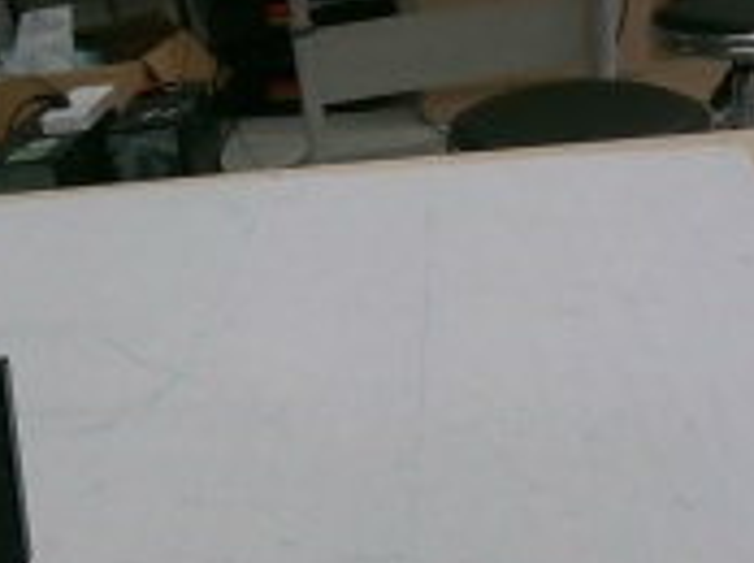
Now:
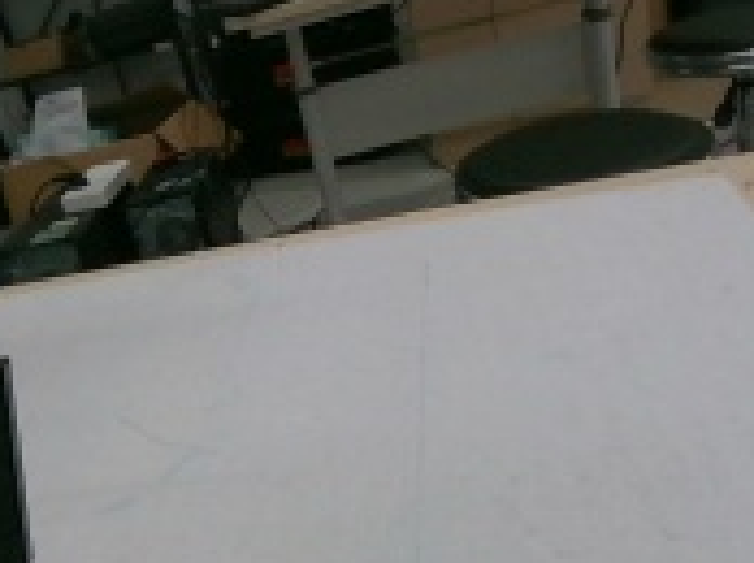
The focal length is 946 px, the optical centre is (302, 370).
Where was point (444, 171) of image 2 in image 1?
[432, 128]
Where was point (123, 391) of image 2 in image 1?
[107, 311]
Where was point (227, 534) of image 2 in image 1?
[213, 466]
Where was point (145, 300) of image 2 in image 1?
[133, 221]
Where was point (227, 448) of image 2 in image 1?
[216, 377]
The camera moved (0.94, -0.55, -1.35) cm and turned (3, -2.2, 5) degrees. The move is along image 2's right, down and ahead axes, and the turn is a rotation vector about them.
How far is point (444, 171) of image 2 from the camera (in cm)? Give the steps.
In image 1: (432, 128)
Lens distortion: small
With the camera's turn undone = (432, 128) rotated by (-3, 2.2, -5) degrees = (448, 167)
Shift in x = 448 − 444 = 4 px, too small to triangulate
Depth by eye ≈ 263.6 cm
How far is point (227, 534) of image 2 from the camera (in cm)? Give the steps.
In image 1: (213, 466)
Lens distortion: small
With the camera's turn undone = (213, 466) rotated by (-3, 2.2, -5) degrees = (260, 522)
Shift in x = 260 − 227 = 33 px
Pixels from centre = 260 − 302 = -42 px
Depth = (focal length × move right − pixels from centre × move ahead) / shift = (946 × 0.94 − (-42) × (-1.35)) / 33 = (889.24 − 56.7) / 33 = 832.54 / 33 = 25.2 cm
